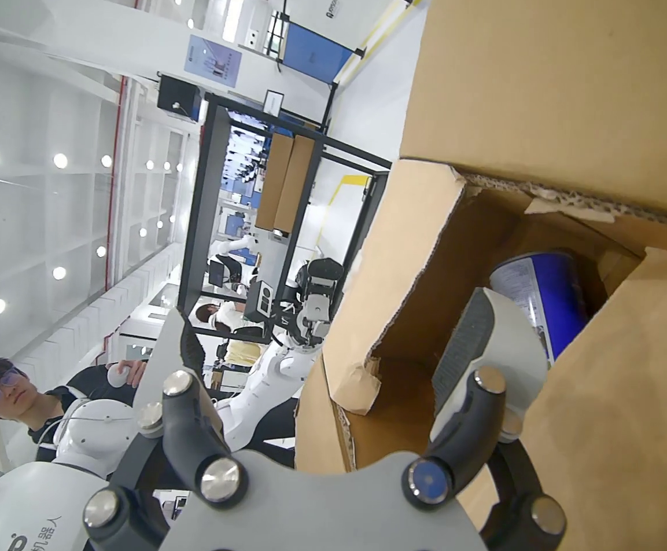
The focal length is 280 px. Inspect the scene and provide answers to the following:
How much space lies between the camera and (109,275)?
497.8 centimetres

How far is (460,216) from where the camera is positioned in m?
0.278

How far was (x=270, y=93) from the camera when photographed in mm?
3408

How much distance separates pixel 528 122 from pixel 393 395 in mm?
281

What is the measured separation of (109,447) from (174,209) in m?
6.066

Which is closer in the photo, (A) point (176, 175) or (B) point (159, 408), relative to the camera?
(B) point (159, 408)

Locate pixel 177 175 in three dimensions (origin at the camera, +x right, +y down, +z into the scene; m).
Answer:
(-3.001, -1.863, 5.393)

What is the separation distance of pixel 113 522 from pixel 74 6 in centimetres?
537.4

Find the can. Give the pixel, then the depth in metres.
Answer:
[544,297], 0.196 metres

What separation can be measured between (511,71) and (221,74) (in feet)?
15.167

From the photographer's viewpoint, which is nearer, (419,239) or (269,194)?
(419,239)

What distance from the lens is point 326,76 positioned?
371.5 cm

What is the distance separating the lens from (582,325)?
181 millimetres

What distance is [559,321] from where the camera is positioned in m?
0.185

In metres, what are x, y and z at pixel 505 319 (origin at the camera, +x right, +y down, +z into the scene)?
(0.053, 0.014, 0.084)

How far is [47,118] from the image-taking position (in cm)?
350.0

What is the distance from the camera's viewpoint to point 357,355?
24.0 cm
